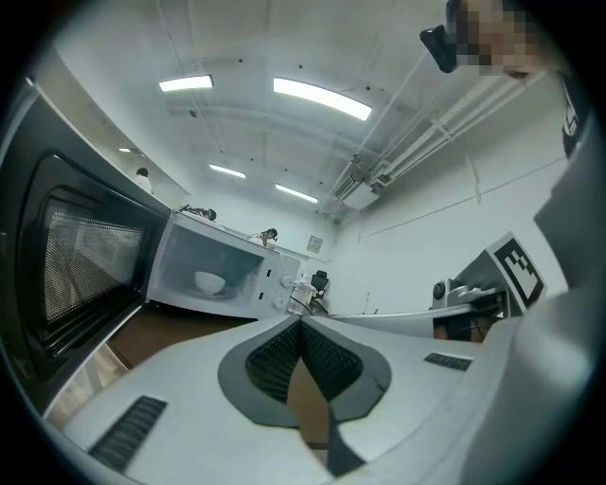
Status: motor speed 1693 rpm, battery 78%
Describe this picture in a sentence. A fisheye view over a gripper shows a white microwave with a pale bowl inside, in a white-walled room with long ceiling lights and a few people in the background.
Which would the camera see as farther away: pixel (381, 124) or pixel (232, 210)? pixel (232, 210)
Is the bowl at (208, 281) less than 20 centimeters from the camera? No
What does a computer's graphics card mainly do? It renders images for the display.
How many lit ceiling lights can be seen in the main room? There are four lit ceiling lights.
i need the depth for pixel (383, 182)
I need it in cm. No need to be exact. Just the number. 222
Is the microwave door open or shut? The microwave door is open.
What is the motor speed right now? 1693 rpm
What is the distance between the bowl at (208, 281) and pixel (232, 210), measured point to point in cm? No need to be exact. Just the number. 467
